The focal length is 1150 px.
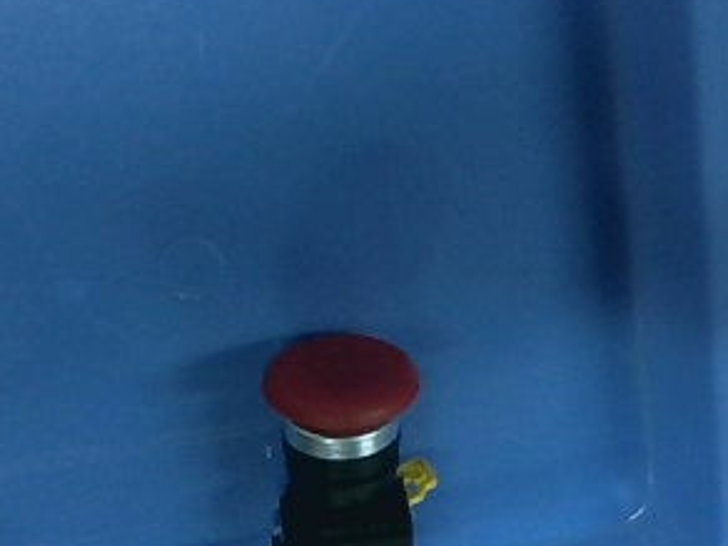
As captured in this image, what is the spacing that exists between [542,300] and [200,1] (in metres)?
0.112

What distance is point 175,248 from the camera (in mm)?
279

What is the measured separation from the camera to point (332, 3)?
0.851 feet

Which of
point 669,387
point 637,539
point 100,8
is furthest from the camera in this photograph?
point 637,539

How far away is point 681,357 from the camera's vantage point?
0.289 metres

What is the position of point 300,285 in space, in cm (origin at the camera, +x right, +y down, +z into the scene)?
(-1.5, 0.3, 28.6)

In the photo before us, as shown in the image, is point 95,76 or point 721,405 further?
point 721,405

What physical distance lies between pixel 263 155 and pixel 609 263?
0.303 feet

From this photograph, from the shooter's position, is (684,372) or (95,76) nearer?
(95,76)

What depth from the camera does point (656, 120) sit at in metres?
0.265

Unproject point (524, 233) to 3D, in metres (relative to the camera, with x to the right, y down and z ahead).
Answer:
(0.040, -0.010, 0.287)

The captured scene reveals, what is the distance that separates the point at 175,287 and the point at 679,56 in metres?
0.130

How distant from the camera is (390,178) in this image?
27.8 cm

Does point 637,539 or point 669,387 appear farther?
point 637,539

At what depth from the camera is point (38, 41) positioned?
25.6cm

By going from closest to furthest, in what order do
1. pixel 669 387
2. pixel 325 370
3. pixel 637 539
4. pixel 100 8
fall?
1. pixel 100 8
2. pixel 325 370
3. pixel 669 387
4. pixel 637 539

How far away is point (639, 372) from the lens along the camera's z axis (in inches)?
12.12

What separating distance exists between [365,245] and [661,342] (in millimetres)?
82

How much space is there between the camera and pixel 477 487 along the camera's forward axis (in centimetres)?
31.7

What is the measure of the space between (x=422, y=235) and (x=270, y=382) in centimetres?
5.1

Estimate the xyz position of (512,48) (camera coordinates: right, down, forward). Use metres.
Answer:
(0.035, -0.052, 0.268)

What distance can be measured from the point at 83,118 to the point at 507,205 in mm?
101

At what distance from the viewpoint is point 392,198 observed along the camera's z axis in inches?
11.00
